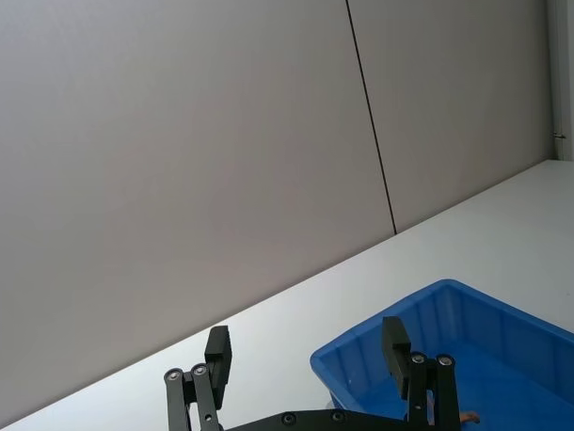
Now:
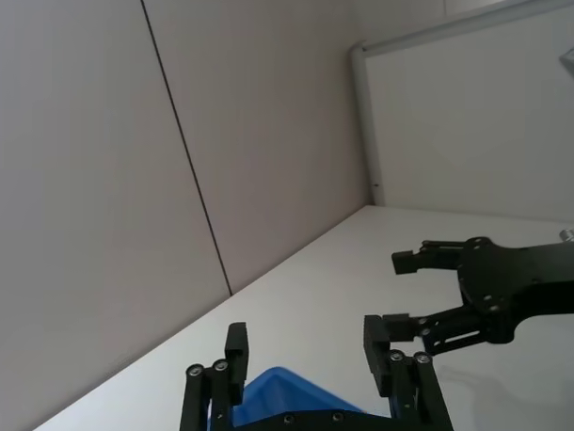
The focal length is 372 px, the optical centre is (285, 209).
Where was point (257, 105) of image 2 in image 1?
[435, 52]
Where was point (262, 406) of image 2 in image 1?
[433, 307]
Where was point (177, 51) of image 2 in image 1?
[364, 4]
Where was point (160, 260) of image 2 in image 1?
[338, 192]
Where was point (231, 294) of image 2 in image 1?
[395, 232]
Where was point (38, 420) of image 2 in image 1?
[248, 301]
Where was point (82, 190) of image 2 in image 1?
[284, 129]
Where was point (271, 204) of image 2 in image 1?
[441, 151]
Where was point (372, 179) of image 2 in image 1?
[559, 129]
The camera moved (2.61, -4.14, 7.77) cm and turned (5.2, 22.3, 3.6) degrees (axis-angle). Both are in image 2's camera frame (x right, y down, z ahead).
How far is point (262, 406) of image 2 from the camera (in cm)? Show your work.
In image 1: (433, 307)
Lens distortion: small
With the camera's turn undone = (433, 307) rotated by (-5.2, -22.3, -3.6) degrees = (289, 331)
Shift in y = 331 − 406 = -75 px
Pixels from centre = 331 − 209 = 122 px
Depth = (focal length × move down − pixels from centre × move ahead) ÷ shift = (372 × (-4.14) − 122 × 7.77) ÷ (-75) = (-1540.08 − 947.94) ÷ (-75) = -2488.02 ÷ (-75) = 33.2 cm
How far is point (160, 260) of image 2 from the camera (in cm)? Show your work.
In image 1: (338, 192)
Lens distortion: small
With the camera's turn undone = (338, 192) rotated by (-5.2, -22.3, -3.6) degrees = (191, 228)
Shift in y = 228 − 260 = -32 px
Pixels from centre = 228 − 209 = 19 px
Depth = (focal length × move down − pixels from centre × move ahead) ÷ shift = (372 × (-4.14) − 19 × 7.77) ÷ (-32) = (-1540.08 − 147.63) ÷ (-32) = -1687.71 ÷ (-32) = 52.7 cm
